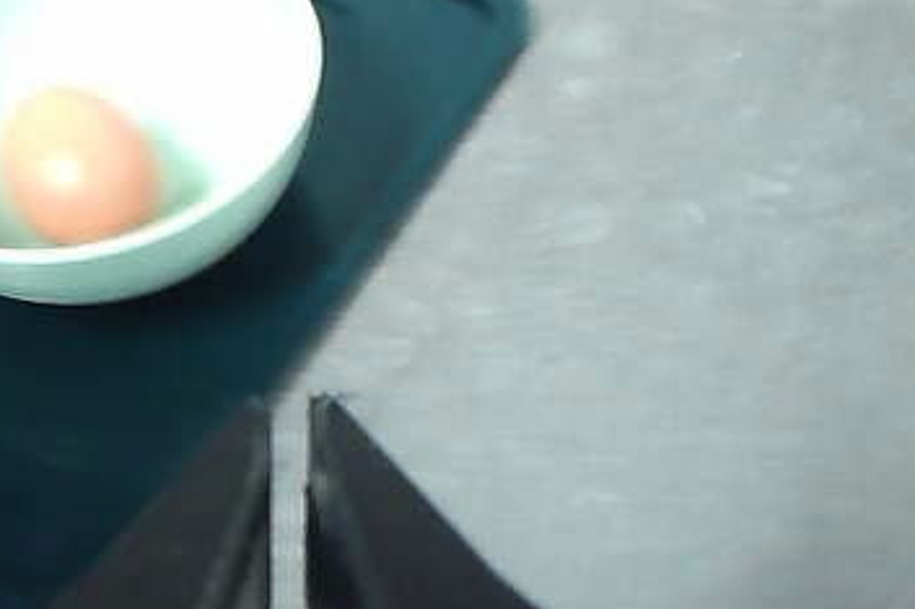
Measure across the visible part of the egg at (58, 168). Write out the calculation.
Physical span ≈ 4.5 cm
Endpoints: (6, 186), (147, 139)
Apparent span = √((147 - 6)² + (186 - 139)²) = 149 px
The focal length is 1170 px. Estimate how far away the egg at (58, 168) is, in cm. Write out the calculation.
Distance = focal length × physical span / apparent span = 1170 × 4.5 / 149 = 35.3 cm
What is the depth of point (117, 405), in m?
0.320
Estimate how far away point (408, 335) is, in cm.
33.3
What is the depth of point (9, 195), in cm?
35.2
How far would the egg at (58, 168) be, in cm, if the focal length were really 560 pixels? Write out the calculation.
Distance = focal length × physical span / apparent span = 560 × 4.5 / 149 = 16.9 cm
